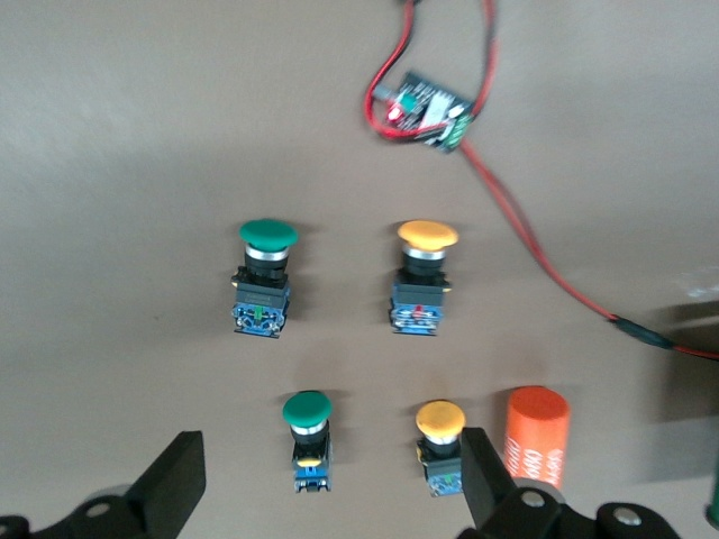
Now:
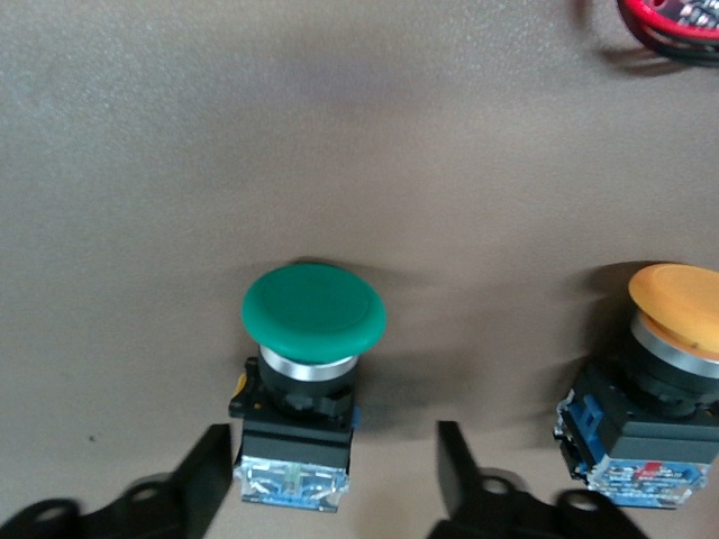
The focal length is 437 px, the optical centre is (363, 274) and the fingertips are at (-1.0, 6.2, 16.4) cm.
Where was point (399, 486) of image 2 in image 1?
[315, 349]
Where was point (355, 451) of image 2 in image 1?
[290, 325]
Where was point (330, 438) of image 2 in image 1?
[275, 293]
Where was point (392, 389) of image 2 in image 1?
[307, 292]
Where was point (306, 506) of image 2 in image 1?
[264, 334]
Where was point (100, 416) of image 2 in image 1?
[162, 304]
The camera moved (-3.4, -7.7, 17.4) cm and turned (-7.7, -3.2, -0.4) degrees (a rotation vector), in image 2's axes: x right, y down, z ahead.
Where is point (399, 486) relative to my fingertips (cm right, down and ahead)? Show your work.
Match in image 1: (315, 349)
Lens distortion: small
Without the rotation = (315, 349) rotated by (7.7, 3.2, 0.4) degrees = (340, 289)
Shift in y = 289 - 486 = -197 px
Pixels from centre = 289 - 274 = 15 px
Depth = (focal length * move down - pixels from centre * move ahead) / shift = (437 * (-7.7) - 15 * 17.4) / (-197) = (-3364.9 - 261) / (-197) = -3625.9 / (-197) = 18.4 cm
Right of the camera = (x - centre x) * depth / focal length = (399 - 363) * 18.4 / 437 = 1.5 cm
Down from the camera = (y - centre y) * depth / focal length = (486 - 274) * 18.4 / 437 = 8.9 cm
From the fingertips = (right, down, depth) - fingertips = (1.5, 8.9, 18.4) - (-1.0, 6.2, 16.4) = (2.5, 2.7, 2.0) cm
Would closing now pinch that exact spot? no
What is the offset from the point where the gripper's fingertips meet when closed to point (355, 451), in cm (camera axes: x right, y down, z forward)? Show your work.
Match in image 1: (290, 325)
Lens distortion: small
Without the rotation = (290, 325) rotated by (7.7, 3.2, 0.4) degrees = (315, 265)
Shift in y = 265 - 451 = -186 px
Pixels from centre = 265 - 274 = -9 px
Depth = (focal length * move down - pixels from centre * move ahead) / shift = (437 * (-7.7) - (-9) * 17.4) / (-186) = (-3364.9 - (-156.6)) / (-186) = -3208.3 / (-186) = 17.2 cm
Right of the camera = (x - centre x) * depth / focal length = (355 - 363) * 17.2 / 437 = -0.3 cm
Down from the camera = (y - centre y) * depth / focal length = (451 - 274) * 17.2 / 437 = 7.0 cm
From the fingertips = (right, down, depth) - fingertips = (-0.3, 7.0, 17.2) - (-1.0, 6.2, 16.4) = (0.7, 0.8, 0.8) cm
Would closing now pinch that exact spot? maybe
